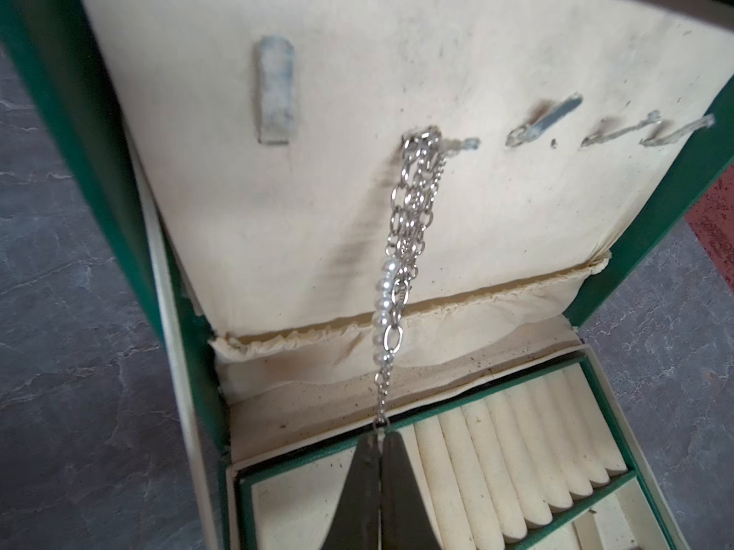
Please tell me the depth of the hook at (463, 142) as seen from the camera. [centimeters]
9.8 centimeters
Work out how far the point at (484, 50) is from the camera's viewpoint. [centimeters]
8.1 centimeters
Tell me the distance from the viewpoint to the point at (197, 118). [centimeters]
6.9 centimeters
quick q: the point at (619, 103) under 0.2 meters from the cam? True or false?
true
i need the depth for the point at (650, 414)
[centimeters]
27.3 centimeters
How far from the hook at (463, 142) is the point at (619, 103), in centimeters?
6.7 centimeters
